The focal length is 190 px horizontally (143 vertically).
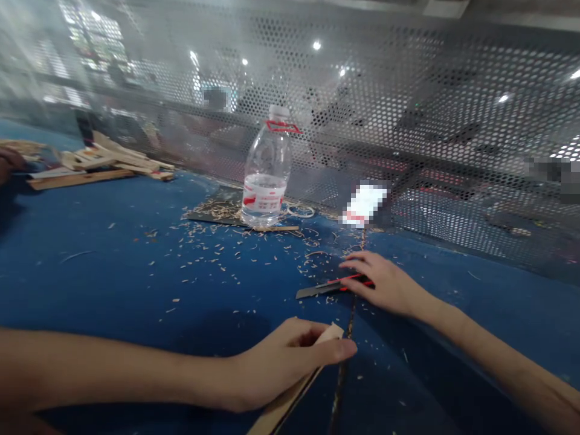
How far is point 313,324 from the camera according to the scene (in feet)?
0.685

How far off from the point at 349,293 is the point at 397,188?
13.99 inches

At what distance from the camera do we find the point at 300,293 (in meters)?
0.312

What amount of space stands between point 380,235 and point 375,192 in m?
0.159

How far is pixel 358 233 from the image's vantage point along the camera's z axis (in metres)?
0.519

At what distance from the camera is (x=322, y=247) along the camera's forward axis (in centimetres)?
43.3

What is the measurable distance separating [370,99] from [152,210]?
9.297 ft

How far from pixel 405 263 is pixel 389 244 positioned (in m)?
0.076

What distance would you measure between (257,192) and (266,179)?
87 mm

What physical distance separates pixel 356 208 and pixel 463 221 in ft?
1.987

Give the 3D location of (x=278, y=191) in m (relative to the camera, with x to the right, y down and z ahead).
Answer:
(-0.024, -0.075, 0.402)

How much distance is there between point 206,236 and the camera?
0.412m

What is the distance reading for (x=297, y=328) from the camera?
201 millimetres

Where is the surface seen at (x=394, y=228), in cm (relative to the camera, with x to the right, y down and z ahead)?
(33.4, 4.7, 59.0)

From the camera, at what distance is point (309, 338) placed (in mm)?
196

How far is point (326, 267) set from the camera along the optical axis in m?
0.377

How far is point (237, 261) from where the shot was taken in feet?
1.171

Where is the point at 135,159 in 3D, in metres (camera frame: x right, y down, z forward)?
(-0.537, -0.269, 0.676)
